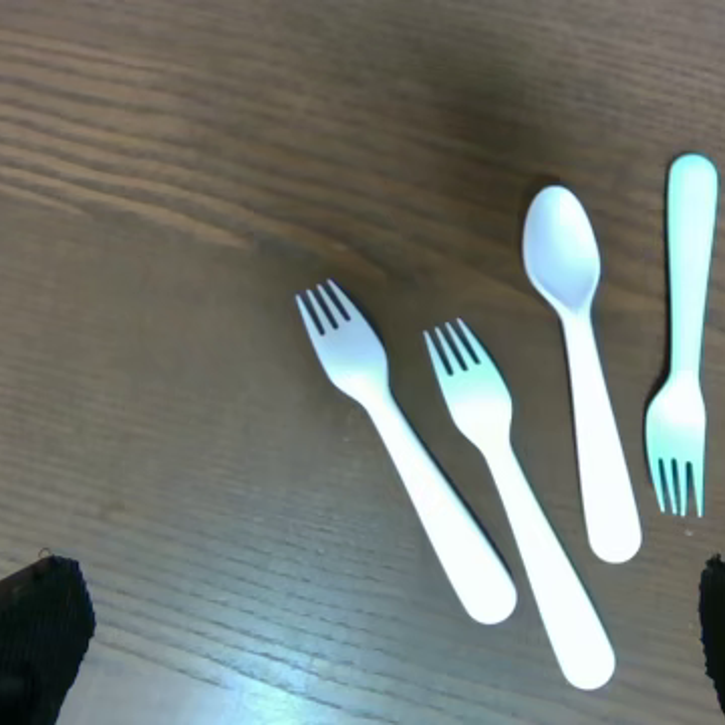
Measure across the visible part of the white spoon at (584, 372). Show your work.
True size ≈ 16.2 cm
Opposite edges: (547, 187), (622, 560)
Apparent size = √((622 − 547)² + (560 − 187)²) = 380 px
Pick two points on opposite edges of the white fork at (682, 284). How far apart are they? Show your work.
True size ≈ 15.9 cm
Opposite edges: (672, 512), (689, 156)
Apparent size = √((689 − 672)² + (512 − 156)²) = 356 px
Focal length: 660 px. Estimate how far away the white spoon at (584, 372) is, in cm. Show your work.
Depth = focal length × true size / apparent size = 660 × 16.2 / 380 = 28.1 cm
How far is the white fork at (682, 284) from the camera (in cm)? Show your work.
Depth = focal length × true size / apparent size = 660 × 15.9 / 356 = 29.5 cm
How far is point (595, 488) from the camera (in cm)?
27.5
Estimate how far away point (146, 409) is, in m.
0.279
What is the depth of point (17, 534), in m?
0.270
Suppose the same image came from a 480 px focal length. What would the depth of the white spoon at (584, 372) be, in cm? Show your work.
Depth = focal length × true size / apparent size = 480 × 16.2 / 380 = 20.5 cm
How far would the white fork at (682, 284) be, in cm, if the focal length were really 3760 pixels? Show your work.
Depth = focal length × true size / apparent size = 3760 × 15.9 / 356 = 167.9 cm
